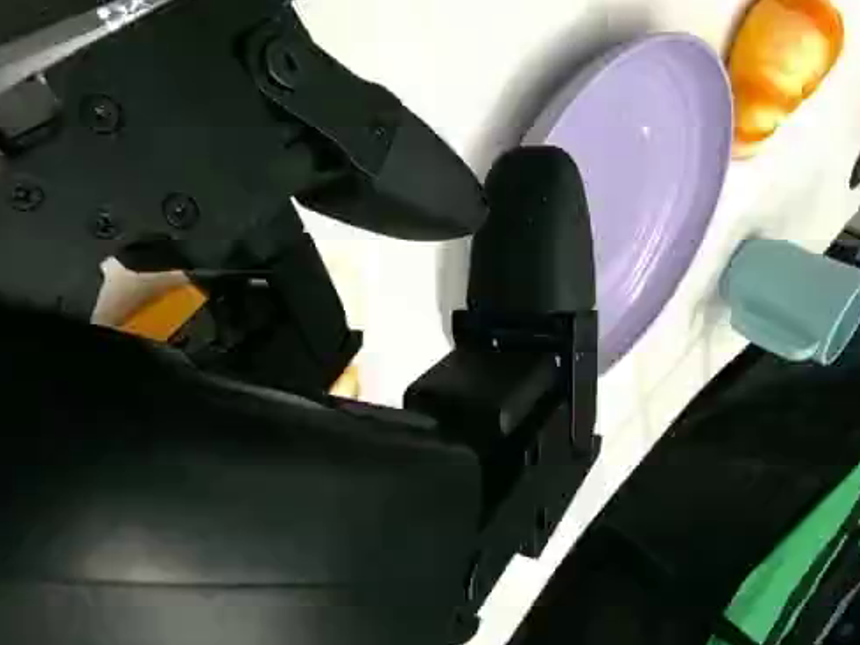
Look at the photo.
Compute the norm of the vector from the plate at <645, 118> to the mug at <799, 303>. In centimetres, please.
23.1 cm
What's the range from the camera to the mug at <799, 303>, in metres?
0.511 m
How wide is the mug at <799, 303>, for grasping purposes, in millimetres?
112 mm
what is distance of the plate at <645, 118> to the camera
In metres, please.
0.361 m
